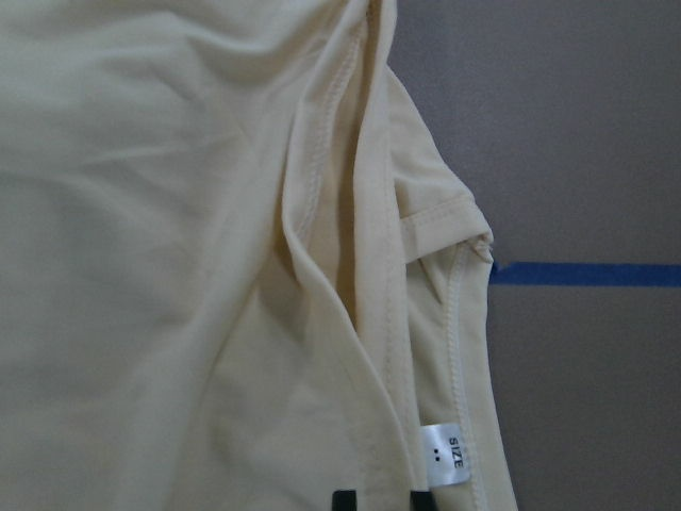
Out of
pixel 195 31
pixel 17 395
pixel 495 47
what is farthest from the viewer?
pixel 495 47

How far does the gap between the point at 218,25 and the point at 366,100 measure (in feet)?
0.226

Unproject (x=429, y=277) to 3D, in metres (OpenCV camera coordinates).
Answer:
(0.036, 0.010, 0.202)

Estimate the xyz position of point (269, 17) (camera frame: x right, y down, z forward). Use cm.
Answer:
(-3.1, -10.2, 21.3)

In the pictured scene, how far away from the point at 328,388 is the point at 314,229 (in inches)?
2.45

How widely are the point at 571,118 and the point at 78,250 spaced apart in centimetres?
22.2

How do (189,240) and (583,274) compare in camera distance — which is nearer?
(189,240)

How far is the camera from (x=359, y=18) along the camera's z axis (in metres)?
0.219

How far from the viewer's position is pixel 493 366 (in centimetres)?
19.6

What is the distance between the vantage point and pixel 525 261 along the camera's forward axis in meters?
0.210

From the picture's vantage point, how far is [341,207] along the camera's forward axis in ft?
0.662

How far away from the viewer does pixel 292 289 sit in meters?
0.187

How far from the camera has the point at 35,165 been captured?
0.180m

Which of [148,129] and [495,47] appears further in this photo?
[495,47]

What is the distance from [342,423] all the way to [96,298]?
9.9 cm

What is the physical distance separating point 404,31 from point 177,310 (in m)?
0.170

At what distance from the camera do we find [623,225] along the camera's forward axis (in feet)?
0.720

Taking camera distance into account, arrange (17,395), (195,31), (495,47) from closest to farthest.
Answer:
(17,395) < (195,31) < (495,47)

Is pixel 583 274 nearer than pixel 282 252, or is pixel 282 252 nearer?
pixel 282 252

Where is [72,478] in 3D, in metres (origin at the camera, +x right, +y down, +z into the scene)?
(-0.090, 0.075, 0.164)

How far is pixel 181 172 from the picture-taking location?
0.618 ft

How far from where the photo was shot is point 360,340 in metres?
0.174

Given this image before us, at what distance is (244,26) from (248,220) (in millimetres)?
86
